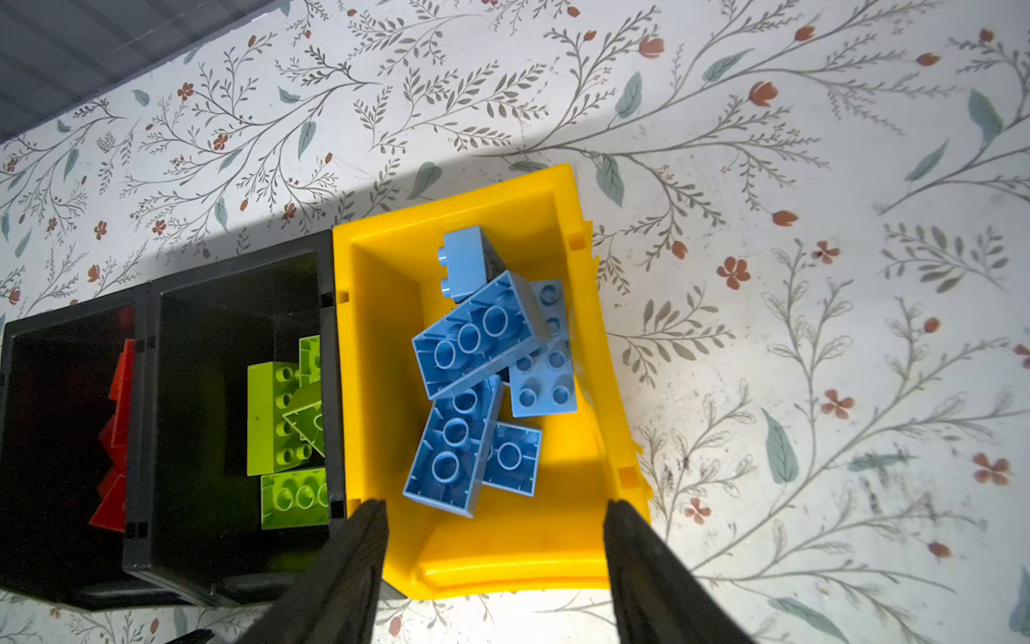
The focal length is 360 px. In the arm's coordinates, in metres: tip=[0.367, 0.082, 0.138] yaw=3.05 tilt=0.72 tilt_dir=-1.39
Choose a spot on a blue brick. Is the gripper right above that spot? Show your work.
Blue brick: pixel (445, 479)
Where the gripper would land: (550, 456)
Gap right in the image ~ -0.044 m
Gap up in the image ~ -0.004 m
Image right, in the arm's axes = (cos(yaw), sin(yaw)) = (cos(3.05), sin(3.05)) = (-0.996, 0.091)
Image up, in the arm's axes = (-sin(yaw), cos(yaw)) = (-0.091, -0.996)
Move = gap right * image right + gap up * image up = -0.044 * (-0.996, 0.091) + (-0.004) * (-0.091, -0.996) = (0.044, 0.000) m
New position = tip + move = (0.367, 0.082) + (0.044, 0.000) = (0.411, 0.082) m
Distance to move = sqrt(0.044**2 + 0.000**2) = 0.044 m
Lined up (within 0.02 m)? 0.044 >= 0.02, so no
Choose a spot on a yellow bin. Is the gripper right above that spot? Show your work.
Yellow bin: pixel (531, 544)
Where the gripper would land: (550, 456)
Gap right in the image ~ -0.007 m
Gap up in the image ~ -0.035 m
Image right, in the arm's axes = (cos(yaw), sin(yaw)) = (cos(3.05), sin(3.05)) = (-0.996, 0.091)
Image up, in the arm's axes = (-sin(yaw), cos(yaw)) = (-0.091, -0.996)
Move = gap right * image right + gap up * image up = -0.007 * (-0.996, 0.091) + (-0.035) * (-0.091, -0.996) = (0.010, 0.034) m
New position = tip + move = (0.367, 0.082) + (0.010, 0.034) = (0.377, 0.116) m
Distance to move = sqrt(0.010**2 + 0.034**2) = 0.035 m
Lined up (within 0.02 m)? 0.035 >= 0.02, so no
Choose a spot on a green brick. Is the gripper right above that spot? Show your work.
Green brick: pixel (277, 448)
Where the gripper would land: (550, 456)
Gap right in the image ~ -0.166 m
Gap up in the image ~ 0.002 m
Image right, in the arm's axes = (cos(yaw), sin(yaw)) = (cos(3.05), sin(3.05)) = (-0.996, 0.091)
Image up, in the arm's axes = (-sin(yaw), cos(yaw)) = (-0.091, -0.996)
Move = gap right * image right + gap up * image up = -0.166 * (-0.996, 0.091) + 0.002 * (-0.091, -0.996) = (0.165, -0.017) m
New position = tip + move = (0.367, 0.082) + (0.165, -0.017) = (0.532, 0.065) m
Distance to move = sqrt(0.165**2 + (-0.017)**2) = 0.166 m
Lined up (within 0.02 m)? 0.166 >= 0.02, so no
